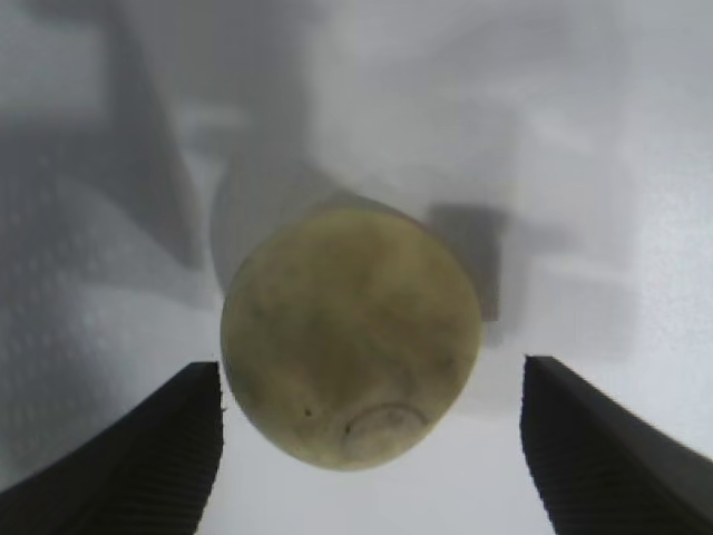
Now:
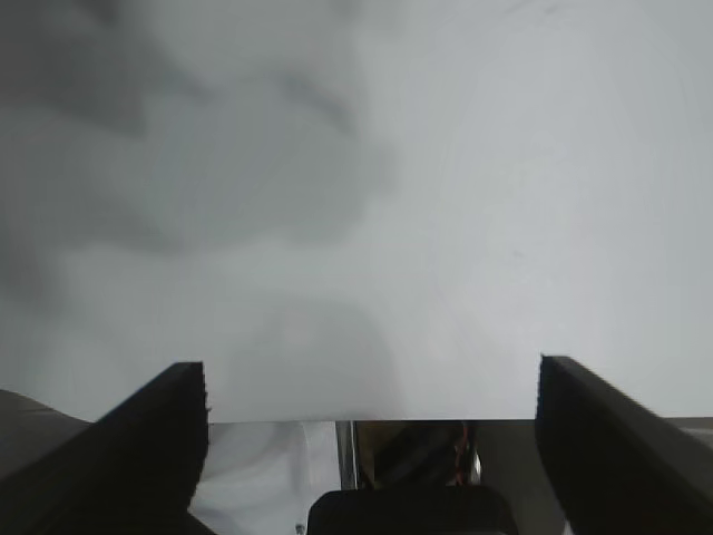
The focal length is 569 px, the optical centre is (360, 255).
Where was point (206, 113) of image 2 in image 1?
out of view
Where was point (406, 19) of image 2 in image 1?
out of view
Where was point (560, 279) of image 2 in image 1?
out of view
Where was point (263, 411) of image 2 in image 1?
out of view
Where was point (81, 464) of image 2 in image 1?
on the gripper
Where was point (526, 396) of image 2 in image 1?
out of view
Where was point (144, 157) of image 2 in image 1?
out of view
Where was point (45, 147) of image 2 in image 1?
out of view
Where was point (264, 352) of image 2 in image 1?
out of view
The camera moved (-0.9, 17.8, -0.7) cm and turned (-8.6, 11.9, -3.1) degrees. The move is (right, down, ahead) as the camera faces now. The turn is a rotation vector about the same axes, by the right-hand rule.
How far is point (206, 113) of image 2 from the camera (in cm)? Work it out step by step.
Same point in image 1: out of view, so can't triangulate
Estimated depth ≈ 22.2 cm
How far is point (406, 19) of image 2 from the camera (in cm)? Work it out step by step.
Same point in image 1: out of view, so can't triangulate
Estimated depth ≈ 21.2 cm
